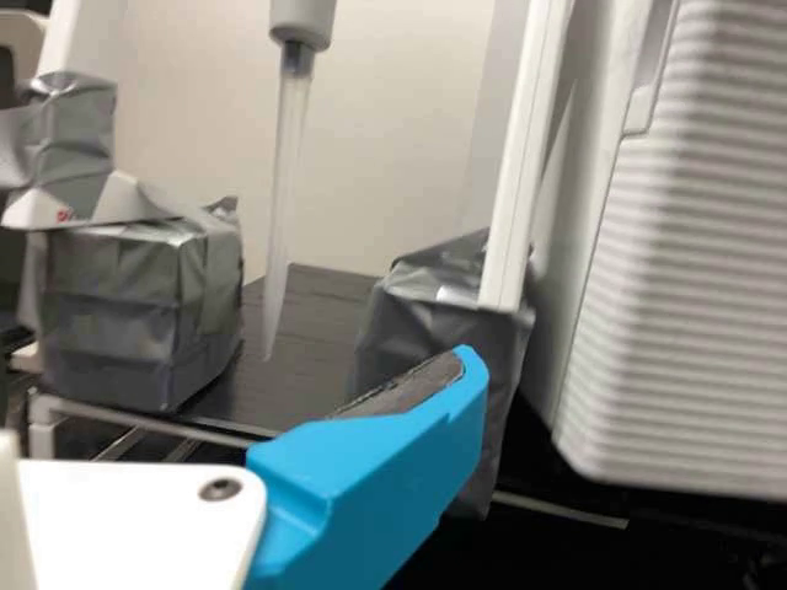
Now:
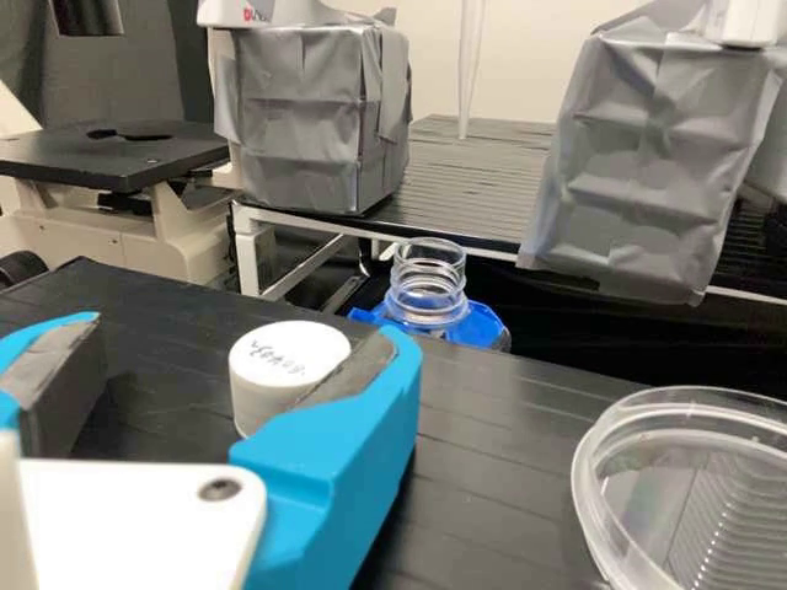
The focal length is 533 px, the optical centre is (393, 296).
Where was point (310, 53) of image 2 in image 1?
[126, 257]
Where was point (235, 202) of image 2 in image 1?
[34, 389]
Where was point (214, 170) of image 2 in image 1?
[15, 351]
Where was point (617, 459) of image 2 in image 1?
out of view
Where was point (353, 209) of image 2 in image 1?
[164, 407]
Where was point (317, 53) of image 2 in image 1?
[134, 258]
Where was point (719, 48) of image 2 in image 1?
[477, 309]
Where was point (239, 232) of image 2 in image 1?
[36, 422]
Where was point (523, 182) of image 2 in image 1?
hidden
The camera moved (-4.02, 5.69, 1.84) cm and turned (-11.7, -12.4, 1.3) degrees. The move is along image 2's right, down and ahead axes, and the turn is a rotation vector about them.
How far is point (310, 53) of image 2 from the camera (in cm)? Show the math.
Same point in image 1: (126, 257)
Lens distortion: small
Corrected for the turn = (126, 257) rotated by (11.7, 12.4, -1.3) degrees = (250, 156)
Shift in y = 156 - 53 = 103 px
Pixels from centre = 156 - 296 = -140 px
Depth = (focal length * move down - pixels from centre * move ahead) / shift = (533 * 5.69 - (-140) * 1.84) / 103 = (3032.77 - (-257.6)) / 103 = 3290.37 / 103 = 31.9 cm
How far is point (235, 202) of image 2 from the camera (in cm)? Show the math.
Same point in image 1: (34, 389)
Lens distortion: small
Corrected for the turn = (34, 389) rotated by (11.7, 12.4, -1.3) degrees = (187, 281)
Shift in y = 281 - 202 = 79 px
Pixels from centre = 281 - 296 = -15 px
Depth = (focal length * move down - pixels from centre * move ahead) / shift = (533 * 5.69 - (-15) * 1.84) / 79 = (3032.77 - (-27.6)) / 79 = 3060.37 / 79 = 38.7 cm
